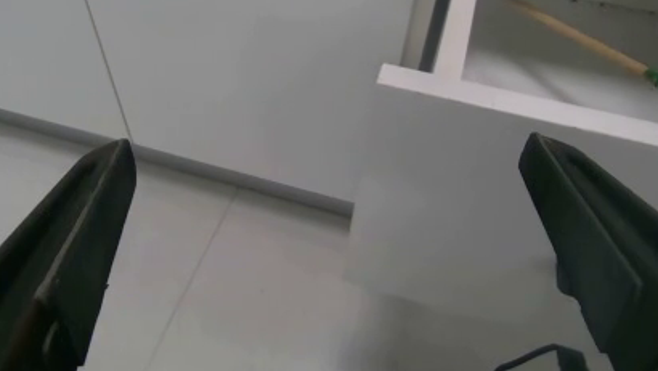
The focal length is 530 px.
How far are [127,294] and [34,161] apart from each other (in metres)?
0.326

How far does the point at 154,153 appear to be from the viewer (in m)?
0.887

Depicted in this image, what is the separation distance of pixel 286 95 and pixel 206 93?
0.376 ft

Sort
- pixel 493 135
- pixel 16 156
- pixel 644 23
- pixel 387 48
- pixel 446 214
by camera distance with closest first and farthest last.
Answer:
pixel 493 135
pixel 446 214
pixel 387 48
pixel 644 23
pixel 16 156

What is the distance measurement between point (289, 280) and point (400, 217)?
1.555 feet

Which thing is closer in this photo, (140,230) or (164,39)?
(164,39)

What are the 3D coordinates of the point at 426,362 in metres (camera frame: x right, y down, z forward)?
(0.131, 0.242, 0.741)

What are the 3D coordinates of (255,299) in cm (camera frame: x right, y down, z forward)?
(-11.1, 16.9, 78.7)

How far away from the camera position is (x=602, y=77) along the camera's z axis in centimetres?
58.2

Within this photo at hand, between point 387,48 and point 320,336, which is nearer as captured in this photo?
point 387,48

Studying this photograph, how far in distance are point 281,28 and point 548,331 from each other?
15.72 inches

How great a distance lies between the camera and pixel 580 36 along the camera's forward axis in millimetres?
596

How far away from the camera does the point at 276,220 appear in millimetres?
873

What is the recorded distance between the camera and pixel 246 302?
78.4cm

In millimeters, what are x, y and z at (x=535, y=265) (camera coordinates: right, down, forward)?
(136, 53, 363)

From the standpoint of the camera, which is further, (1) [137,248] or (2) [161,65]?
(1) [137,248]

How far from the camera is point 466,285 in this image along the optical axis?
400 mm

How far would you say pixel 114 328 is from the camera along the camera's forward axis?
749mm

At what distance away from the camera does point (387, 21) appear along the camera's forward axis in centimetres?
54.8

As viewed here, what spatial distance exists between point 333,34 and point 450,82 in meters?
0.310

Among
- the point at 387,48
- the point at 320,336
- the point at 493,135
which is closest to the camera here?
the point at 493,135

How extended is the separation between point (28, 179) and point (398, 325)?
2.184 ft

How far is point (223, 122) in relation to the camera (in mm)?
724
